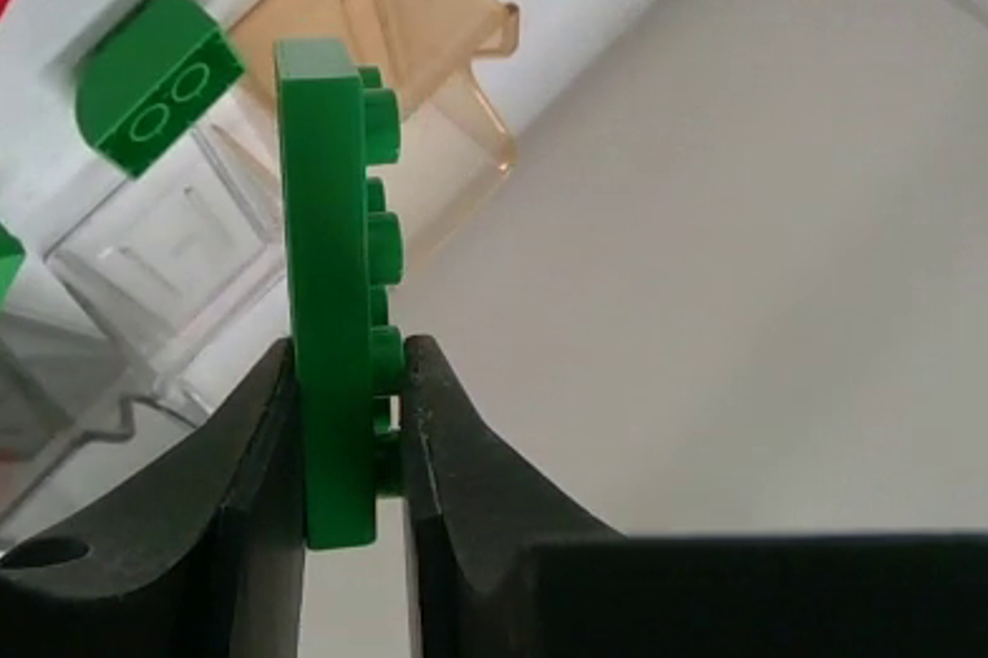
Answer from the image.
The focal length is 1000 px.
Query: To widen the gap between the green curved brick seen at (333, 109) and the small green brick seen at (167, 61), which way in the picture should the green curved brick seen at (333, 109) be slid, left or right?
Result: right
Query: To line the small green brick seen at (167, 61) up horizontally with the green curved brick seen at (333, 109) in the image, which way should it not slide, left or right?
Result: left
